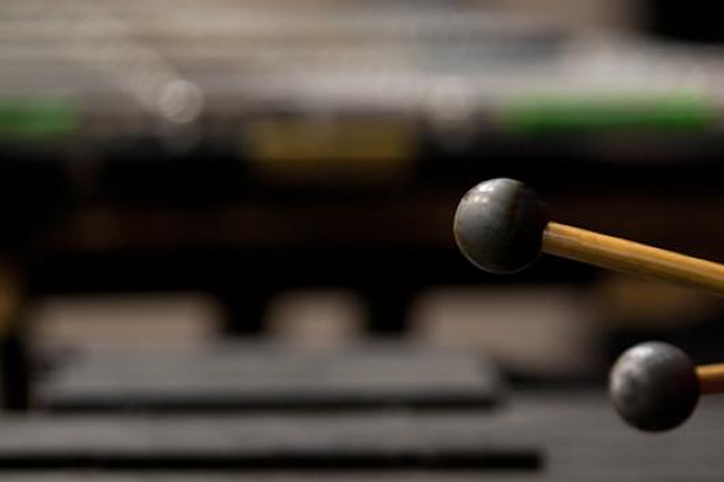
The black rubber mallet head at column 500, row 225 — how wide is it in reality? No need to be exact.
=> Looks like 3 cm.
Which one is deeper in the image, the black rubber mallet head at column 500, row 225 or the dark wooden key at column 269, row 380?
=> It's the dark wooden key.
